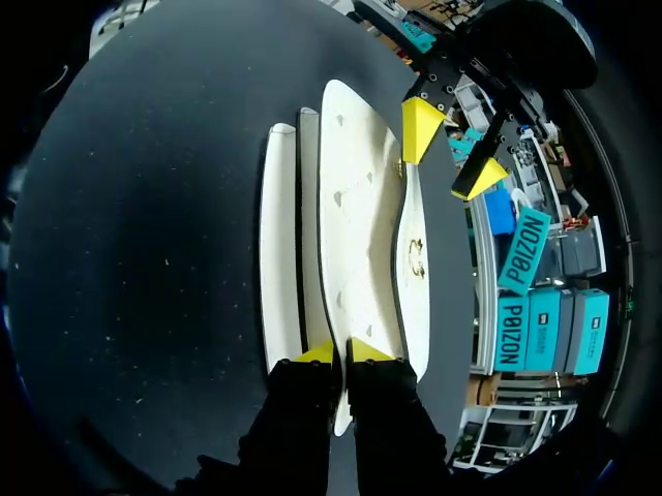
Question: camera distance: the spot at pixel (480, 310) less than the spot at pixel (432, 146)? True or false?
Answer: False.

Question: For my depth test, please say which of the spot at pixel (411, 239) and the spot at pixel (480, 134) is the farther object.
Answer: The spot at pixel (480, 134).

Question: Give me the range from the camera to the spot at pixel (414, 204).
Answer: 14.0 cm.

